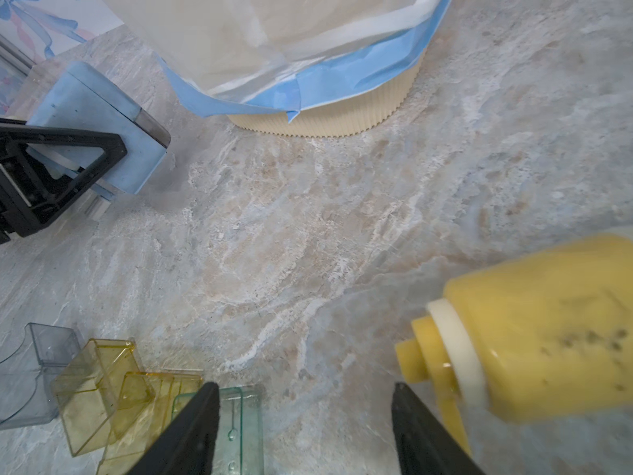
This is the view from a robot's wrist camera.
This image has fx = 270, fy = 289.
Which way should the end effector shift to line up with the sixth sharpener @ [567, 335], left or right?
right

